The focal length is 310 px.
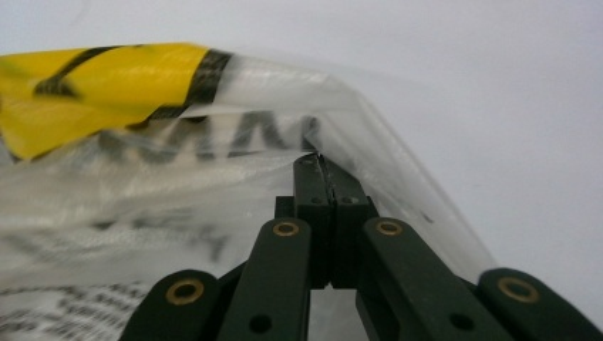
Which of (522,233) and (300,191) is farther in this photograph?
(522,233)

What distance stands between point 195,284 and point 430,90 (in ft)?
0.401

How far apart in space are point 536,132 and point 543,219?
1.38 inches

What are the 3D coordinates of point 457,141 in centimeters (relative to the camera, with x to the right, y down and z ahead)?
(6.5, -1.3, 12.8)

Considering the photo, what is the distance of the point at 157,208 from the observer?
0.508 ft

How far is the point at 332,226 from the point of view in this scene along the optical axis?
8.4 cm

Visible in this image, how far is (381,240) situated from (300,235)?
0.062 ft

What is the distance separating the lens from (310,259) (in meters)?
0.068

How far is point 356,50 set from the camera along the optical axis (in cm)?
14.4

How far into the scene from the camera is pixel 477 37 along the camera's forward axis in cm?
13.8

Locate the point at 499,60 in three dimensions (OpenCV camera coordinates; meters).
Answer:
(0.087, -0.049, 0.134)

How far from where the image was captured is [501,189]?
12.0 centimetres

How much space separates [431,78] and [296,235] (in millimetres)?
103

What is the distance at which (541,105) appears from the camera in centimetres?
12.6

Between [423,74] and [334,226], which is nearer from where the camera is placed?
[334,226]

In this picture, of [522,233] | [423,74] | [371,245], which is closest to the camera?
[371,245]

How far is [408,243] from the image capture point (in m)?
0.070

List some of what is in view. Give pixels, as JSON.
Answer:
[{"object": "yellow wedge", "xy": [93, 85]}]
